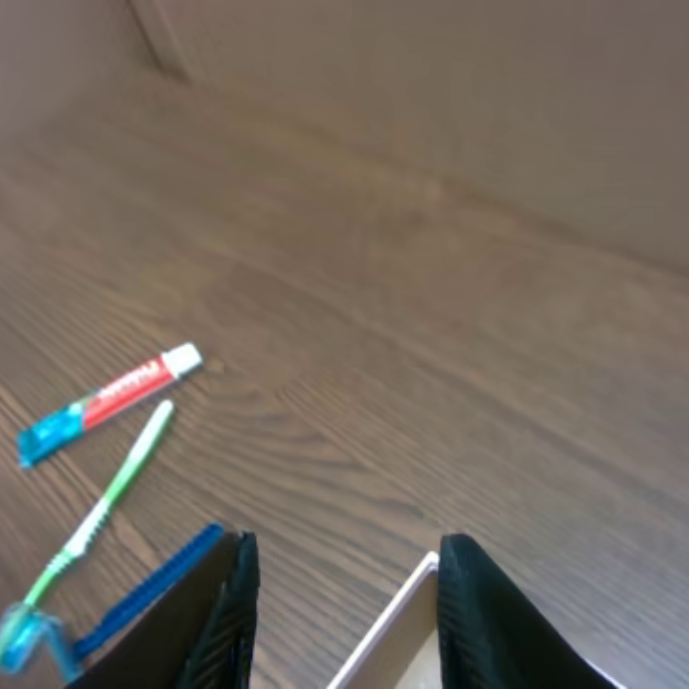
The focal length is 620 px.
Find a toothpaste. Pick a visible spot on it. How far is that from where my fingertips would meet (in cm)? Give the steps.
Where the fingertips would meet: pixel (339, 570), depth ≈ 9.5 cm
Toothpaste: pixel (165, 370), depth ≈ 45.3 cm
Ahead = object depth - fingertip depth = 45.3 - 9.5 = 35.8 cm
Right of the fingertips ≈ -12.8 cm
Down from the fingertips ≈ -1.4 cm
Total distance = √(ahead² + right² + down²) = √(35.8² + (-12.8)² + (-1.4)²) = 38.0 cm
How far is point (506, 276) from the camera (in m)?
0.471
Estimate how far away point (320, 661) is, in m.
0.334
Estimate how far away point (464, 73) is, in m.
0.448
